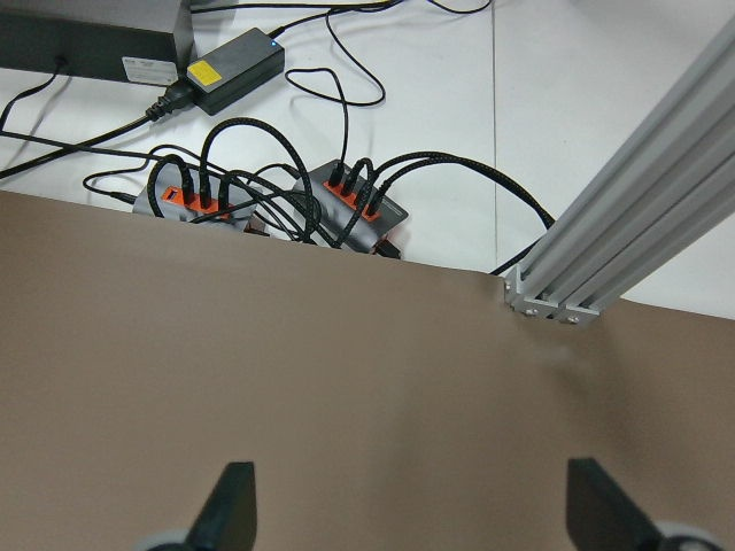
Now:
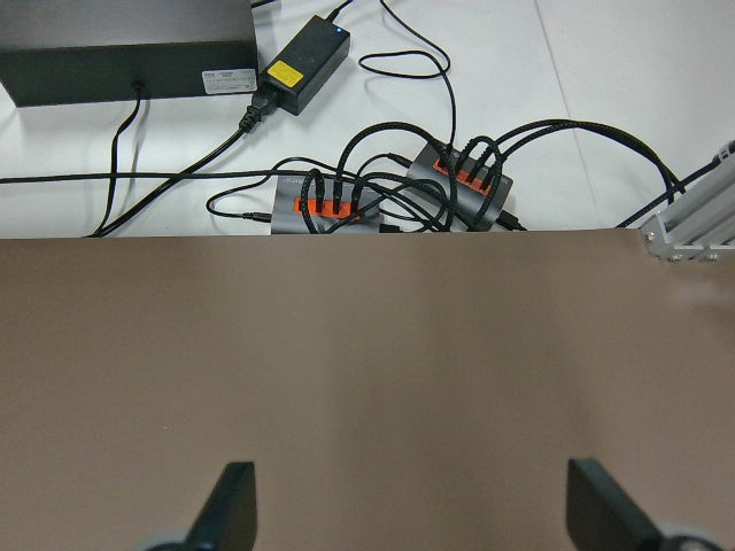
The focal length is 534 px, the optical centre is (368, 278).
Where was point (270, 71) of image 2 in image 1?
[190, 68]
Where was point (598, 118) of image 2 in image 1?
[525, 174]
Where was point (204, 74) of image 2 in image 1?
[125, 59]
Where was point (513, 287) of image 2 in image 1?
[343, 308]
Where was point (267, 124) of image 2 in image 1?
[178, 118]
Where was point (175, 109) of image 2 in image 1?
[93, 89]
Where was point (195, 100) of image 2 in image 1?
[116, 84]
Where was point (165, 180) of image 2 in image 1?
[57, 149]
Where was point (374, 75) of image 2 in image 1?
[303, 93]
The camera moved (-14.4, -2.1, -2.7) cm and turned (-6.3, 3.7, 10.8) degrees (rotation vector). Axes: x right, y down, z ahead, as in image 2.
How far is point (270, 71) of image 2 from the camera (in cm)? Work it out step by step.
Match in image 1: (190, 68)
Lens distortion: small
Corrected for the turn = (190, 68) rotated by (6.3, -3.7, -10.8) degrees = (96, 35)
Shift in x = 96 - 270 = -174 px
Pixels from centre = 96 - 368 = -272 px
Depth = (focal length * move right - pixels from centre * move ahead) / shift = (534 * (-14.4) - (-272) * (-2.7)) / (-174) = (-7689.6 - 734.4) / (-174) = -8424 / (-174) = 48.4 cm
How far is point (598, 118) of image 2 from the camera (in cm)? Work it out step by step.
Match in image 1: (525, 174)
Lens distortion: small
Corrected for the turn = (525, 174) rotated by (6.3, -3.7, -10.8) degrees = (465, 89)
Shift in x = 465 - 598 = -133 px
Pixels from centre = 465 - 368 = 97 px
Depth = (focal length * move right - pixels from centre * move ahead) / shift = (534 * (-14.4) - 97 * (-2.7)) / (-133) = (-7689.6 - (-261.9)) / (-133) = -7427.7 / (-133) = 55.8 cm
